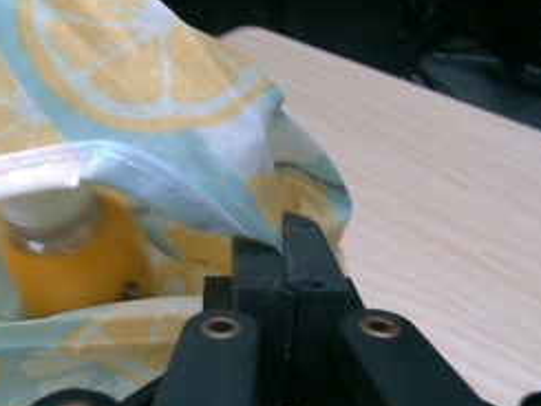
Input: What depth would a depth sensor at the camera report for the bottle at column 76, row 254?
Output: ~16.5 cm
Input: I'm checking: the spot at column 517, row 219 further than 17 cm from the camera?
Output: Yes
Input: How far does the bottle at column 76, row 254 sit from the spot at column 261, row 316?
Output: ~10.9 cm
Input: What's the camera's distance to the spot at column 56, row 223?
Output: ~15.7 cm
Input: Can you measure the spot at column 380, row 215 to the spot at column 56, row 223?
Output: ~26.6 cm
Input: Tell me if the spot at column 288, row 234 is beyond 21 cm from the camera.
Output: No
Input: How much distance separates the camera from the spot at column 230, row 316?
Output: ~7.3 cm
